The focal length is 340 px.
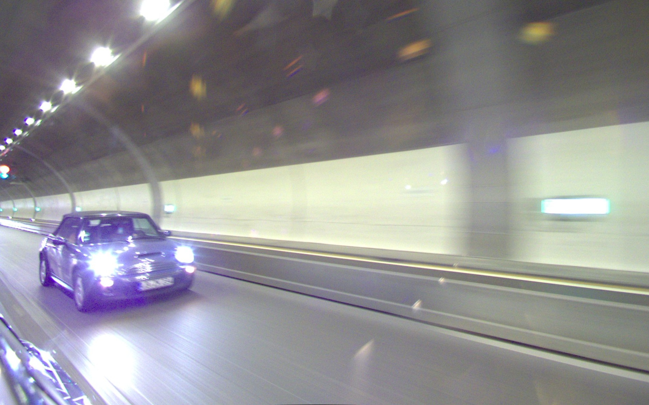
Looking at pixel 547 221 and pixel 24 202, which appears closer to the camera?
pixel 547 221

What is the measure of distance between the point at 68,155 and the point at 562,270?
3309cm

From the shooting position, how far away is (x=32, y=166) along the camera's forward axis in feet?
120

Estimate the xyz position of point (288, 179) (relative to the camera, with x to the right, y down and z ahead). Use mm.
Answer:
(-1237, -877, 13551)

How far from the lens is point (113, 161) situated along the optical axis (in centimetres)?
2371

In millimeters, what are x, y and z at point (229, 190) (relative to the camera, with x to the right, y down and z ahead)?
(-4348, -493, 16345)

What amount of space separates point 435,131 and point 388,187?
2.24 metres

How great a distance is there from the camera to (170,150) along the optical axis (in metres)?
18.4

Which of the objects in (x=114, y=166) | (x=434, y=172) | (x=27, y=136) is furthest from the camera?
(x=27, y=136)

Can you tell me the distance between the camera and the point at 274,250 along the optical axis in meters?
10.9

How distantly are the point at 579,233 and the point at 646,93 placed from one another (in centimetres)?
292

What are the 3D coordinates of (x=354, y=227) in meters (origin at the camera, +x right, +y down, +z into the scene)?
(1.20, 0.88, 11.41)

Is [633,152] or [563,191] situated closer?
[633,152]

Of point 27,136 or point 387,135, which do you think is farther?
point 27,136

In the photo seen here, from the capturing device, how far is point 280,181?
13.9m

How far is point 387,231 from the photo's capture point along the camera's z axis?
10543 mm

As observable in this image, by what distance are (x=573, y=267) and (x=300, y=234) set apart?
8.46 m

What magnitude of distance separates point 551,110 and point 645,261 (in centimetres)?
347

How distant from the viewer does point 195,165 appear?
1774 centimetres

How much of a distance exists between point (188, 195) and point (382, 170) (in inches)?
495

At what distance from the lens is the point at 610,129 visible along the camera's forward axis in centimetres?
701

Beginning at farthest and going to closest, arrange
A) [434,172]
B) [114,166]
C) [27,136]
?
1. [27,136]
2. [114,166]
3. [434,172]

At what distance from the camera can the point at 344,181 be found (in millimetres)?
11764
